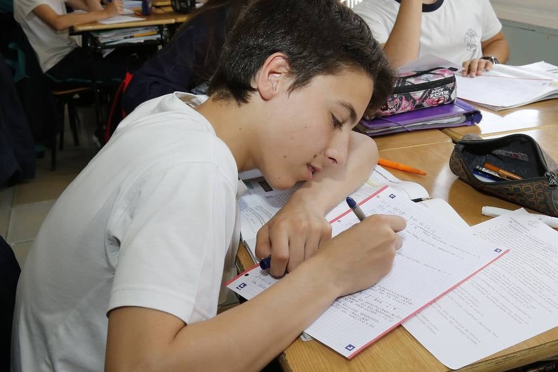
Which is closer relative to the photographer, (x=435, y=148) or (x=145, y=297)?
(x=145, y=297)

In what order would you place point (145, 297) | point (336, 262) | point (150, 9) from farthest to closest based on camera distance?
1. point (150, 9)
2. point (336, 262)
3. point (145, 297)

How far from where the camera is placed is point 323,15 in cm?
94

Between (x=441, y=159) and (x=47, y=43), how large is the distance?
2.95 meters

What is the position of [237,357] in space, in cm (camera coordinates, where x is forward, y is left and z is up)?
(67, 5, -19)

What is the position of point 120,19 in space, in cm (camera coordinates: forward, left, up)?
(356, 96, 102)

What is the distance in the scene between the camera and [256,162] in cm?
94

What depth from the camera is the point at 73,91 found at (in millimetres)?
3533

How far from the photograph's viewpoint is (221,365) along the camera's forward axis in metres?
0.66

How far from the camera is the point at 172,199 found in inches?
26.5

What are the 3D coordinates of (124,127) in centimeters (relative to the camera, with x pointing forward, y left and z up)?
(90, 24, 9)

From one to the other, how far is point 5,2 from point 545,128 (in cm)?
333

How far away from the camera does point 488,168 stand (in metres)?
1.09

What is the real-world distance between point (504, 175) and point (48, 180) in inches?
113

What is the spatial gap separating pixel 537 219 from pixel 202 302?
1.98ft

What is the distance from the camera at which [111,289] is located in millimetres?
717

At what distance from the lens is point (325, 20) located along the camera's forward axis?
0.93 metres

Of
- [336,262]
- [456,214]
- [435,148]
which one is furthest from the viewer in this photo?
[435,148]

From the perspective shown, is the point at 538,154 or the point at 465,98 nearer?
the point at 538,154

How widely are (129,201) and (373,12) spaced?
1715 mm

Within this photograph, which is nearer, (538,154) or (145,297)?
(145,297)

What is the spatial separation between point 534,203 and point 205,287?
62 cm

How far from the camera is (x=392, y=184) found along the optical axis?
1152 millimetres
